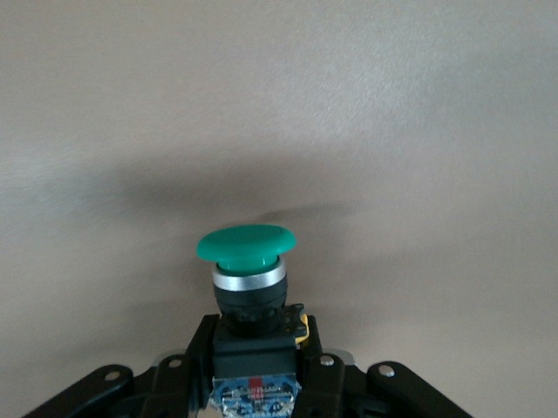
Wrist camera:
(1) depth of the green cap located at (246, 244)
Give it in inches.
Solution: 4.8 inches
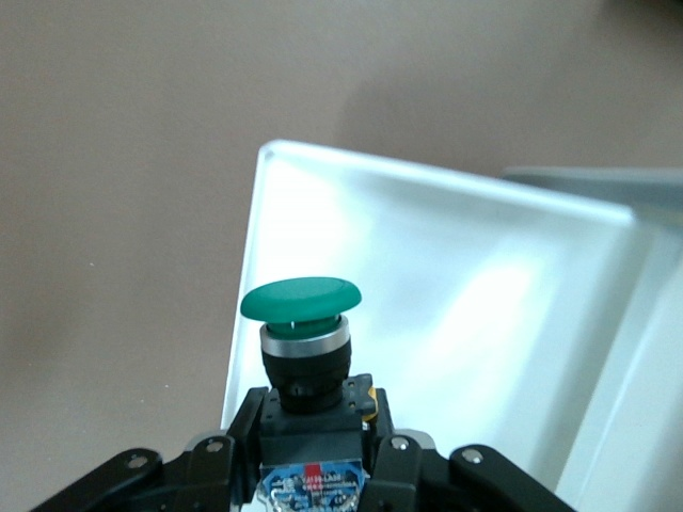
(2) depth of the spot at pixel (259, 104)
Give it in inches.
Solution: 10.7 inches
